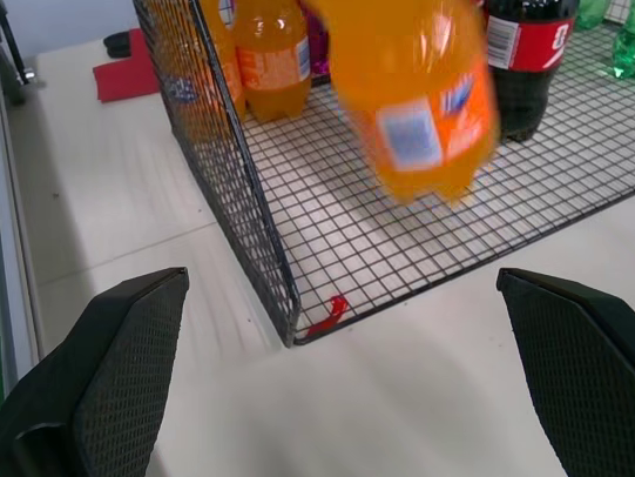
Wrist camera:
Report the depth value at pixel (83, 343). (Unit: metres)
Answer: Approximately 0.065 m.
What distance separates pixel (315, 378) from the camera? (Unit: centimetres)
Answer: Approximately 24.4 cm.
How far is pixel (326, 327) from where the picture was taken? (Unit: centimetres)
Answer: Approximately 26.7 cm.
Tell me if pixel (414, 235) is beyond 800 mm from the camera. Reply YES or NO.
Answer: NO.
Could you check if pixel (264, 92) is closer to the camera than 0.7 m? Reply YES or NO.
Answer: YES.
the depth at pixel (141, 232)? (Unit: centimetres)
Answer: Approximately 33.1 cm.
